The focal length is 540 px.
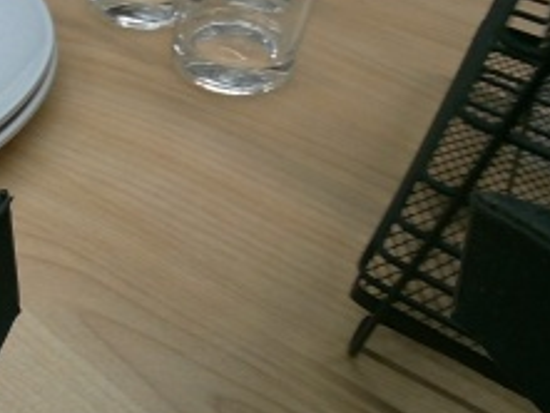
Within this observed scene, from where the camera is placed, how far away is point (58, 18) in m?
0.282

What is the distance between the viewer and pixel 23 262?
6.99 inches

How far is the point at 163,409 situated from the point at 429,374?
86mm

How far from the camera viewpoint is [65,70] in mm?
252

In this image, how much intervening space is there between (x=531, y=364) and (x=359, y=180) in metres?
0.158

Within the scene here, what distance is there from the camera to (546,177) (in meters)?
0.266

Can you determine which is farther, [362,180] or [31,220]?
[362,180]

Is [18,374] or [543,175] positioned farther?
[543,175]

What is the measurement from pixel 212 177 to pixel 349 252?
62 millimetres

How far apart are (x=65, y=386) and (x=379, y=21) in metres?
0.286

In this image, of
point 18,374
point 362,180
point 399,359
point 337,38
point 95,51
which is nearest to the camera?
point 18,374

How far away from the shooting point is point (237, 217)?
0.695ft

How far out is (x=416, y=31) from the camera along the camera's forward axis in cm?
34.5

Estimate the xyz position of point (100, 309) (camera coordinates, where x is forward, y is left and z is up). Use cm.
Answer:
(17.3, 5.7, -3.4)

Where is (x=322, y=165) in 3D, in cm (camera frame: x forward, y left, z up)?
(24.3, -2.0, 1.8)

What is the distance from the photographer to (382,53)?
31.9cm

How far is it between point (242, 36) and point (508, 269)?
7.25 inches

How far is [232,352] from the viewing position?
174mm

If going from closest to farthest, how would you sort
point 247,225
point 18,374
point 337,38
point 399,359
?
1. point 18,374
2. point 399,359
3. point 247,225
4. point 337,38

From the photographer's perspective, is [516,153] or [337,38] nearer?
[516,153]

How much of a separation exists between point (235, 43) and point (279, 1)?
28mm

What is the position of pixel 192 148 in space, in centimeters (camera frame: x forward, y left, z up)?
(23.3, 3.6, 2.6)

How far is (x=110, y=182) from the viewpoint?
210mm
